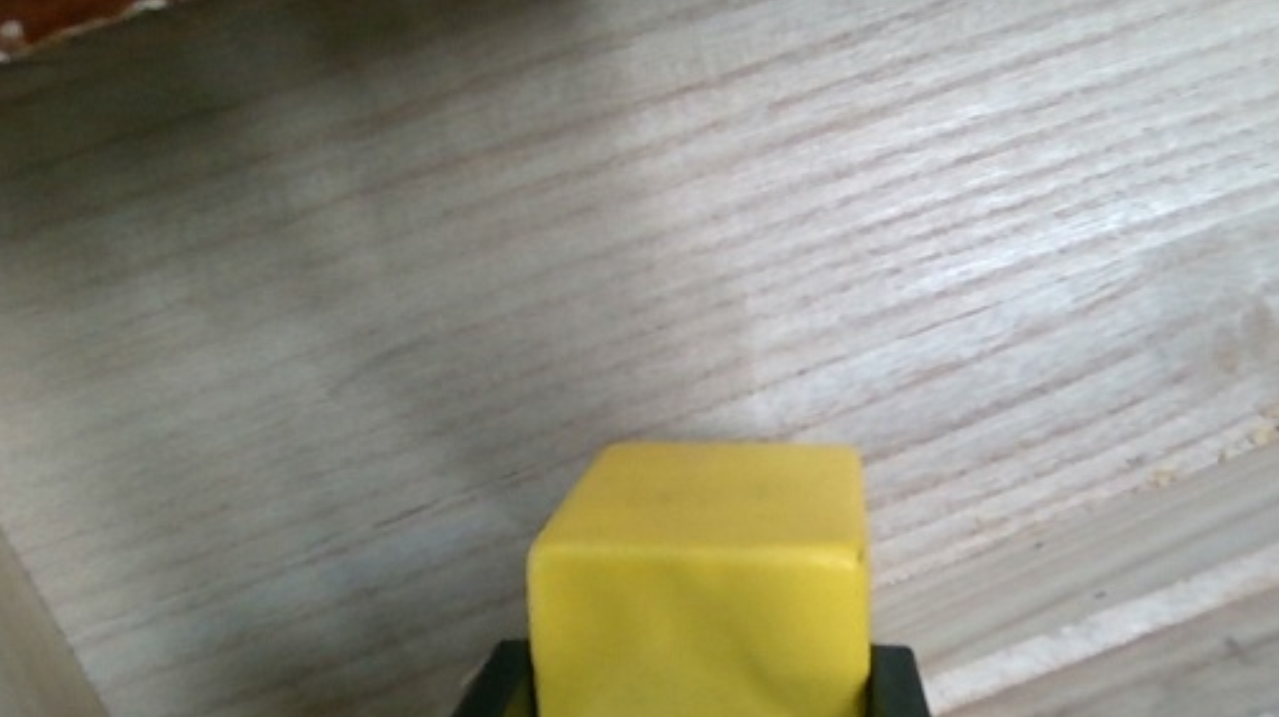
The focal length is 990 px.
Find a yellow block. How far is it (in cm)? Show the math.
Location: (700, 639)
Endpoints: (532, 645), (869, 645)
Size in the image = 869 - 532 = 337 px
Actual size ≈ 4.8 cm
Depth = focal length · actual size / size in the image = 990 · 4.8 / 337 = 14.1 cm
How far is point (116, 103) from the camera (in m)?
0.187
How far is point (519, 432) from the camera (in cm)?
20.7
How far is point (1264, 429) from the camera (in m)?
0.223
